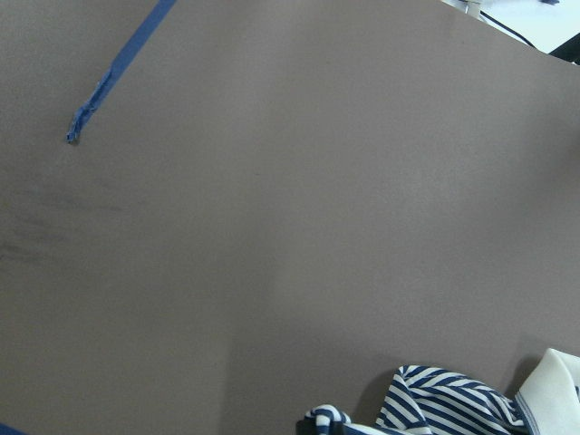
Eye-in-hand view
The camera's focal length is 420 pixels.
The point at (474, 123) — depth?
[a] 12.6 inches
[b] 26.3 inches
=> a
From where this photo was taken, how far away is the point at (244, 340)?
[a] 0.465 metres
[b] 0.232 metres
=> b
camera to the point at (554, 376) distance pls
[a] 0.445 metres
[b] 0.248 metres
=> b
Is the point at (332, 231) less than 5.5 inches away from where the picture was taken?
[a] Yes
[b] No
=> b
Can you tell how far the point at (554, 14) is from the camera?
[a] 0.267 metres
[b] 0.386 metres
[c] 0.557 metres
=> c
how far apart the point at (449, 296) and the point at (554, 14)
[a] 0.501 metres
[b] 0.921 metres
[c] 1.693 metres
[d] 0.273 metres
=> a
